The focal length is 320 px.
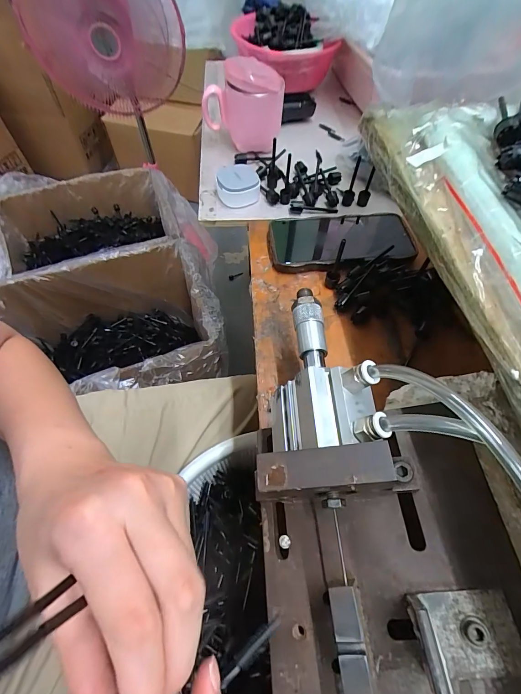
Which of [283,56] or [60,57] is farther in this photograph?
[60,57]

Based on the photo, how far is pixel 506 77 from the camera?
1.518ft

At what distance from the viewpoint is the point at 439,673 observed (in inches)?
5.32

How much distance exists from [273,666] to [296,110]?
668 mm

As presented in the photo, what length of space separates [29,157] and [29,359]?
1672 mm

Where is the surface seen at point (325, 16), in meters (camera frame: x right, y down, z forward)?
(0.097, -0.492, 0.482)

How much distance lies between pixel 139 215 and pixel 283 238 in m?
0.754

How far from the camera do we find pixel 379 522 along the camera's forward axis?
20.8 cm

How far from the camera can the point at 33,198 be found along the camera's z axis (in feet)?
2.917

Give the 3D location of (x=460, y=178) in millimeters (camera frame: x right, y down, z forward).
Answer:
(132, -112, 215)

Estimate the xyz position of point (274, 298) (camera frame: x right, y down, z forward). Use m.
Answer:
(0.015, -0.053, 0.352)

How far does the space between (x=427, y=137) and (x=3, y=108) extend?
1762 mm

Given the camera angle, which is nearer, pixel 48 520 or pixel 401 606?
pixel 48 520

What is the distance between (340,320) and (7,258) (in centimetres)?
75.5

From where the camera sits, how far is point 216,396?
469mm

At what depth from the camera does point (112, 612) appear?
0.111 m

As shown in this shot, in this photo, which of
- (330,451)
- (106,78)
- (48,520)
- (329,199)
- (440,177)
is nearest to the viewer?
(48,520)

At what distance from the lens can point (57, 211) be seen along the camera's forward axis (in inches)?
36.88

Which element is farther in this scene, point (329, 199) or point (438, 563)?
point (329, 199)

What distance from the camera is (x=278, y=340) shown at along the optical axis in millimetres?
327

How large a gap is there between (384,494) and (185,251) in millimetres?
673

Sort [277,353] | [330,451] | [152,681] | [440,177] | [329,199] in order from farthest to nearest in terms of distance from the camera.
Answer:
[329,199], [277,353], [440,177], [330,451], [152,681]

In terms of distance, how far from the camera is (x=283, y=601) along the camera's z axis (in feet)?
0.665
